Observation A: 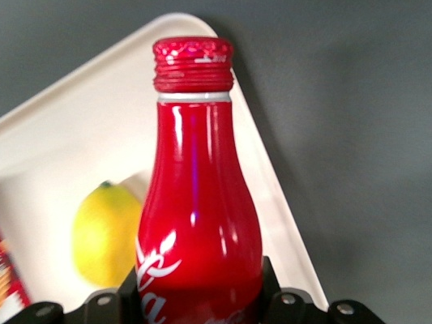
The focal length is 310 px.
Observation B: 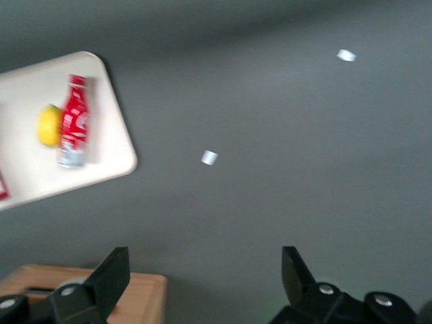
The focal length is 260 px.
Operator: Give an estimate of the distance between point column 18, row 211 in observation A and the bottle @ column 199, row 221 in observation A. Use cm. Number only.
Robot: 27.4
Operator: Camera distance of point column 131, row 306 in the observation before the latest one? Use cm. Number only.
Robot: 11.5
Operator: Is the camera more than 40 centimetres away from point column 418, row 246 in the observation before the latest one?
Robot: No.
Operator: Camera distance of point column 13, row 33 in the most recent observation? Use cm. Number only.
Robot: 52.2
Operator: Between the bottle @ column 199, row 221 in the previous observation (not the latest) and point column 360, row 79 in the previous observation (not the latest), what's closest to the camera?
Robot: bottle @ column 199, row 221 in the previous observation (not the latest)
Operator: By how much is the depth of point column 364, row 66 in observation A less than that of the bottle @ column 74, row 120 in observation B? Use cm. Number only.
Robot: 32.6
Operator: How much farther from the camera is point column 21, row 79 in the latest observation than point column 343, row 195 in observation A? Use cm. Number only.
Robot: 33.1
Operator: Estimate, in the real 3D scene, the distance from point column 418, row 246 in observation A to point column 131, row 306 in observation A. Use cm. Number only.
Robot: 18.3
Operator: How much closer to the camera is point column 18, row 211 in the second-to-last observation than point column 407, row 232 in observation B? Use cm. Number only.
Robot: 34.5
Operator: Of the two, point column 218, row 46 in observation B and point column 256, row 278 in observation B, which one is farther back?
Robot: point column 256, row 278 in observation B
